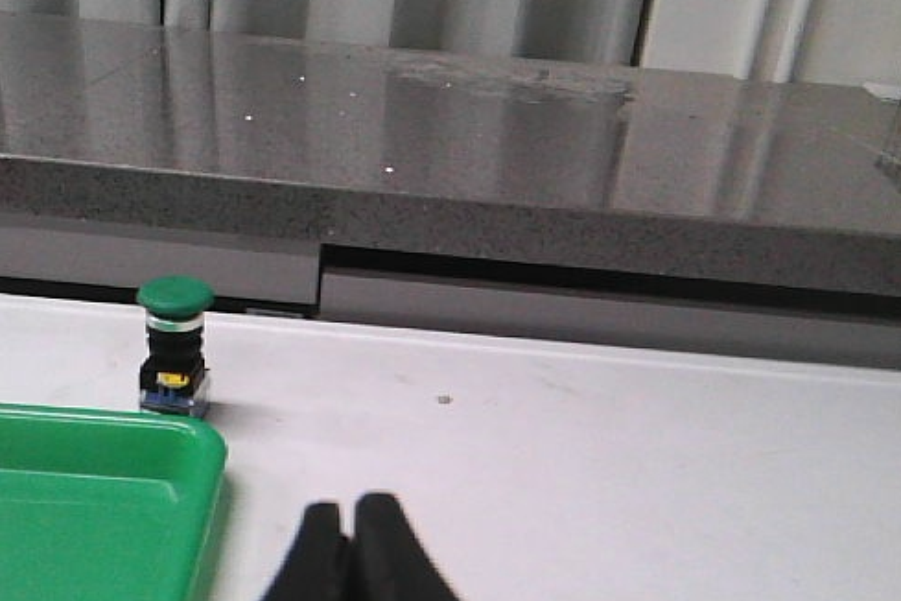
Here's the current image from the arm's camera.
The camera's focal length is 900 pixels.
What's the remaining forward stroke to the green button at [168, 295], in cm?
About 34.4 centimeters.
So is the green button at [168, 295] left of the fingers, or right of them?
Left.
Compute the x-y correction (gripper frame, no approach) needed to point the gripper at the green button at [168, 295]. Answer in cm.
9.3 centimeters to the left, 8.0 centimeters down.
